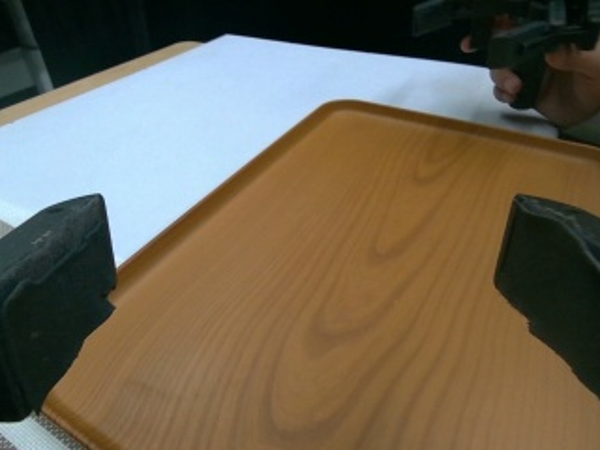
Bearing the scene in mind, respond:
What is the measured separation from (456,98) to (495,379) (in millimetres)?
366

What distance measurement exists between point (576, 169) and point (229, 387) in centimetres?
32.8

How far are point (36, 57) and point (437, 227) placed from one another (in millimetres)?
1764

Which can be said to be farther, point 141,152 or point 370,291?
point 141,152

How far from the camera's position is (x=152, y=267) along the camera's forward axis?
0.798 feet

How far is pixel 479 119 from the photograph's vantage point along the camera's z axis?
0.430m

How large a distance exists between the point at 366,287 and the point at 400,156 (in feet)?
0.534

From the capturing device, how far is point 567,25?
0.307 m

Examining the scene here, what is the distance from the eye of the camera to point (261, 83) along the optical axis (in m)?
0.511

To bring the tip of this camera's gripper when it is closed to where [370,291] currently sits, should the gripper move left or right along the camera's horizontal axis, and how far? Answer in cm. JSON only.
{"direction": "right", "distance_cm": 3.7}

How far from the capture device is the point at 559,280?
76 mm

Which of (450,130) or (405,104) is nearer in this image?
(450,130)

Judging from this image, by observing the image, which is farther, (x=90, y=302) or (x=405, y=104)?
(x=405, y=104)

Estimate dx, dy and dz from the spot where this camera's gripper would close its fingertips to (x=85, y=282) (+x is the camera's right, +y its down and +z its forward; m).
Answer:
(-0.044, 0.009, -0.037)

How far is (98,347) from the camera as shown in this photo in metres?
0.198

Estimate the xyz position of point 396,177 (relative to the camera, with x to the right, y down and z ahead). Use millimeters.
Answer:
(77, -38, 333)

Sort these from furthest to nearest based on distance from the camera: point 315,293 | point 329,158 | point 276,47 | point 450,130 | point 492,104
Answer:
point 276,47 → point 492,104 → point 450,130 → point 329,158 → point 315,293

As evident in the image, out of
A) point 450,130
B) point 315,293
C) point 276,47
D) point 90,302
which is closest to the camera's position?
point 90,302

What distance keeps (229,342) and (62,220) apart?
14.7 centimetres

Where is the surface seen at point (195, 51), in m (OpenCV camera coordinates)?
(-0.162, -0.270, 0.623)

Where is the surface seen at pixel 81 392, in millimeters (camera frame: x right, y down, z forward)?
(-100, 77, 179)

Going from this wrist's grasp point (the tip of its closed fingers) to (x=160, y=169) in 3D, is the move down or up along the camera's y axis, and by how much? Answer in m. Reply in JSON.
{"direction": "up", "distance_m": 0.050}

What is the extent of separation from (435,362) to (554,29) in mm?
253

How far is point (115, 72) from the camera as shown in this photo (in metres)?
0.549

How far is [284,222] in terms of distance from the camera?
0.931 feet

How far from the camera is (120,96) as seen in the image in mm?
474

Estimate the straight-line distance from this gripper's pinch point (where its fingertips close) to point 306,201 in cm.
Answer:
19.2
